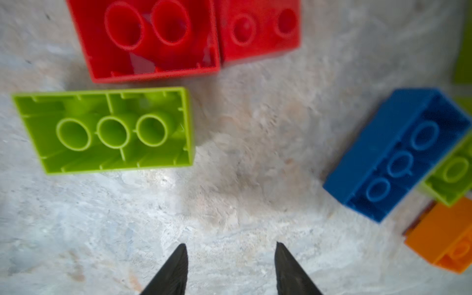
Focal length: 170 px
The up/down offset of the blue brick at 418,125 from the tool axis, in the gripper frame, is 0.064 metres up.
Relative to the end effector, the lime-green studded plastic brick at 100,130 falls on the left.
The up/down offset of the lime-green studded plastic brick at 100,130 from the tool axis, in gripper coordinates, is 0.065 metres up.
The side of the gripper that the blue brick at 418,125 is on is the right.
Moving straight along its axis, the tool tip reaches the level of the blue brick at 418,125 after 0.018 metres.
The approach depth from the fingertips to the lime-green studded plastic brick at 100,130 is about 0.007 metres.
